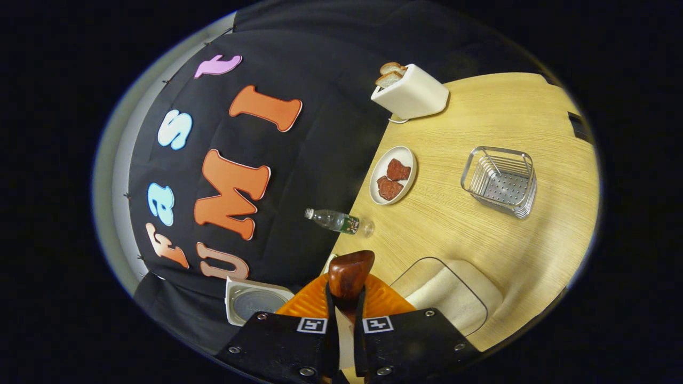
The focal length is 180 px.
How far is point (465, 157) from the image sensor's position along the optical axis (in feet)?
0.962

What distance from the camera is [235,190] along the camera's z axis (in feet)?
1.936

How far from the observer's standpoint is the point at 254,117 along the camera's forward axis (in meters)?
0.541

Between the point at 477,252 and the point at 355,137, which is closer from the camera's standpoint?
the point at 477,252

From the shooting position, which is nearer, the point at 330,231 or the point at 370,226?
the point at 370,226

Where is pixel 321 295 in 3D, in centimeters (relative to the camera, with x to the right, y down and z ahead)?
(-1.4, 7.3, 9.4)

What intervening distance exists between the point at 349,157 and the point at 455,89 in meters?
0.518

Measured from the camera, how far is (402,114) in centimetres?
47.7

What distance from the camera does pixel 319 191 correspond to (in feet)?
2.332

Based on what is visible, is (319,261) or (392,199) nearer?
(392,199)

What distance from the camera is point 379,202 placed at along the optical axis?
1.721 feet

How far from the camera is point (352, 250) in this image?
626 millimetres

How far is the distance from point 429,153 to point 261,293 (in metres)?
0.645

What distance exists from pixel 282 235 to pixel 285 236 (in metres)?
0.015

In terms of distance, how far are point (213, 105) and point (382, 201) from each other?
0.801m

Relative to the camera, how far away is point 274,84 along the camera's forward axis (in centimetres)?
51.4

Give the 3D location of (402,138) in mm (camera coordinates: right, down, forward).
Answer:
(211, -232, 547)

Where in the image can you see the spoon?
(349, 274)
